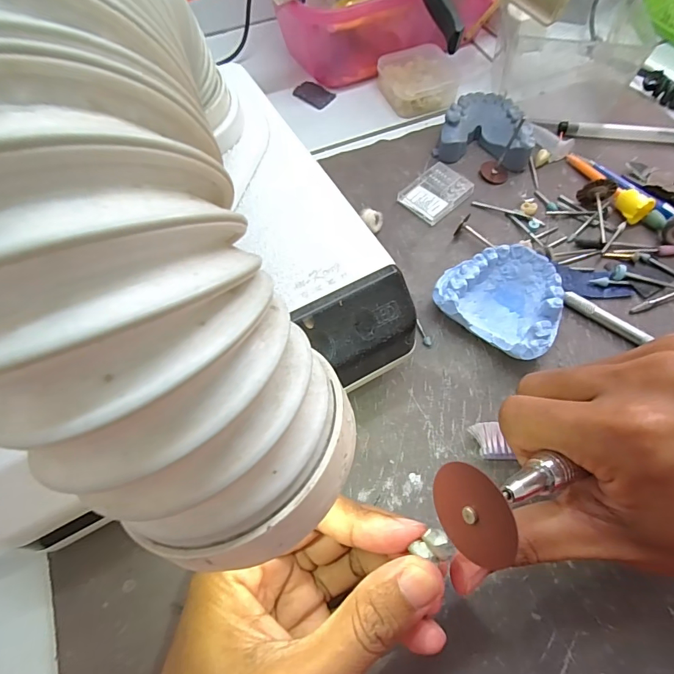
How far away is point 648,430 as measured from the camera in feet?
0.392

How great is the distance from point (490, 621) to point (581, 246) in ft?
0.744

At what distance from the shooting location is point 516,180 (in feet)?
1.010

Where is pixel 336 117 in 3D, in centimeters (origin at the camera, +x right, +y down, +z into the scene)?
(0.1, -17.9, 35.7)

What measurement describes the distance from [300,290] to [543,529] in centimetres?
13.3

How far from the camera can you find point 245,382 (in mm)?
78

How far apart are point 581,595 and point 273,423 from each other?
0.187 meters

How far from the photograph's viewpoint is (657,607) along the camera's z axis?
179 mm

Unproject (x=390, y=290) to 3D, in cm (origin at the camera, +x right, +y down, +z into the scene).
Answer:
(2.5, -2.0, 19.0)

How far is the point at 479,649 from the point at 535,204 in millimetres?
265

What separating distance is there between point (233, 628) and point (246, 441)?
0.095m

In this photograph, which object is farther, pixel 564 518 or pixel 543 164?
pixel 543 164

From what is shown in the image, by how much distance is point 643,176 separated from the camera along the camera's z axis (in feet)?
0.978

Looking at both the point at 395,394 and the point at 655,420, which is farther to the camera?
the point at 395,394

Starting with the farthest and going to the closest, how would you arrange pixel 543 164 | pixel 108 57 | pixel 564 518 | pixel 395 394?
pixel 543 164 → pixel 395 394 → pixel 564 518 → pixel 108 57

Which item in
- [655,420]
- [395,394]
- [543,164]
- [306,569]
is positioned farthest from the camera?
[543,164]

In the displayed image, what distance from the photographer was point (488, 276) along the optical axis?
24.7cm

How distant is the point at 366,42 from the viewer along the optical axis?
35.7cm

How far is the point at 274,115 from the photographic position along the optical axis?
0.809 feet

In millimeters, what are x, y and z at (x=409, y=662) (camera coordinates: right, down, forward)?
(32, 140, 176)

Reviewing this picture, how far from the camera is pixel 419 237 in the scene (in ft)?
0.937

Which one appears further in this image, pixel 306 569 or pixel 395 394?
pixel 395 394
